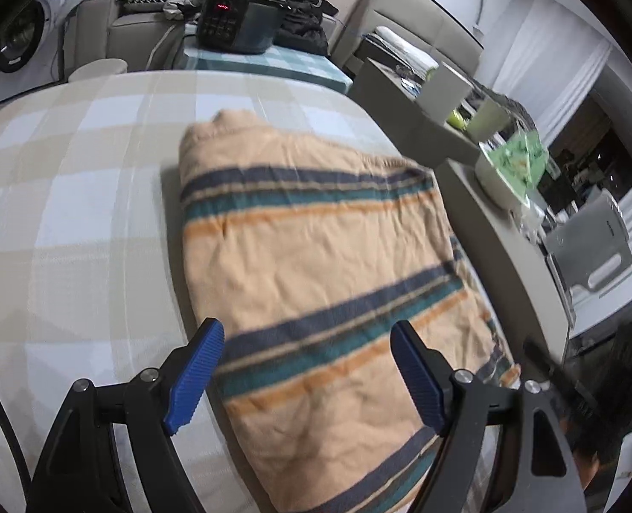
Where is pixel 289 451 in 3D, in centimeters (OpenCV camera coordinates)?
(-1.5, 11.9, 12.7)

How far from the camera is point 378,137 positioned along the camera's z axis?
0.430 meters

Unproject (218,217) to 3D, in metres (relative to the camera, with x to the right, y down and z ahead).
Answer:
(-0.070, -0.028, 0.179)

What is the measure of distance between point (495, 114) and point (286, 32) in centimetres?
86.5

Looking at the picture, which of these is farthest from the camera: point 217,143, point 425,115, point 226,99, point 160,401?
point 425,115

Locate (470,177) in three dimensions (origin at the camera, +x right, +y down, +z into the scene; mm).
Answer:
(267, -135, 382)

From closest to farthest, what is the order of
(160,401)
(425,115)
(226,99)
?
1. (160,401)
2. (226,99)
3. (425,115)

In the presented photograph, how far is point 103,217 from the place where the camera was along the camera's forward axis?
162mm

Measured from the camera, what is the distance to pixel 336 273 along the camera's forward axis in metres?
0.213

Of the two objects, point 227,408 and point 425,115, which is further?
point 425,115

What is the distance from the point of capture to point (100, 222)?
0.159 metres

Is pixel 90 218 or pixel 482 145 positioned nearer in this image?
pixel 90 218

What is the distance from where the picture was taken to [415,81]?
2.427ft

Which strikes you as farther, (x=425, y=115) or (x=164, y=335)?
(x=425, y=115)

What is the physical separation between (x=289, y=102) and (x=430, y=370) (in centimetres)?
42.4

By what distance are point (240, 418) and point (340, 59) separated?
9.298ft

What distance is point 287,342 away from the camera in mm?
165

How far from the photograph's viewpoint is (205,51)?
57.9cm

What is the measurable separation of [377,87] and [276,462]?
0.813m

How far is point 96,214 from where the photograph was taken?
159mm

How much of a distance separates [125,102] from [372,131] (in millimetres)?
409

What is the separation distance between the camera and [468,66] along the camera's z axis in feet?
8.416

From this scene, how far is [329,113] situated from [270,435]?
45.8cm
